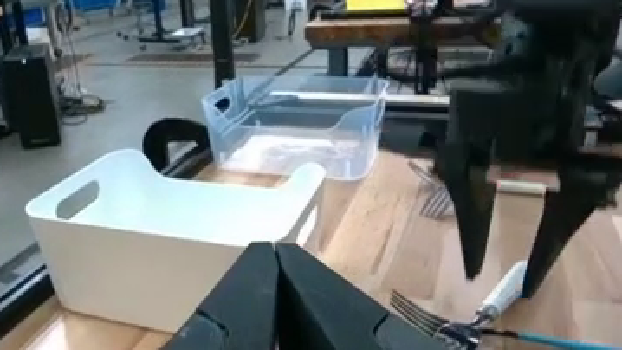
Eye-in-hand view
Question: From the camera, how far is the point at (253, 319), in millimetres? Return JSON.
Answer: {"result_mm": 72}

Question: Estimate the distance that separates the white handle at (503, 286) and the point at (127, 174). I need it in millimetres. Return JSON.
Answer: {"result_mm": 317}

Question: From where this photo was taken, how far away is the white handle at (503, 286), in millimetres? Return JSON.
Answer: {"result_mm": 426}

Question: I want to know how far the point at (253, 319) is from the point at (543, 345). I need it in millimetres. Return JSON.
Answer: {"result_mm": 345}

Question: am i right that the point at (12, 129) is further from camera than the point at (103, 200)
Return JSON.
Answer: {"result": true}

